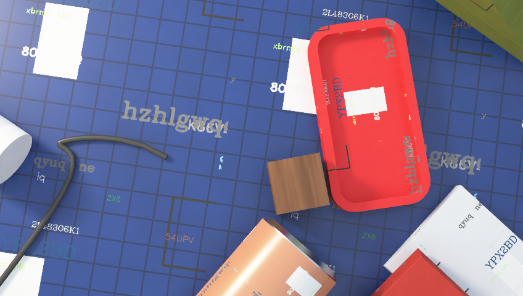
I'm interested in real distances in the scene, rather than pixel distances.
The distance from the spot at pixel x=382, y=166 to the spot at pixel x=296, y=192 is 83 mm.
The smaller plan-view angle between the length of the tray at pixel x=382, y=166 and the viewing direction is 9 degrees.
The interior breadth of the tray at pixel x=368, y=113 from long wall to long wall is 66 mm.
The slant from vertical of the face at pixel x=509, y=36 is 0 degrees.
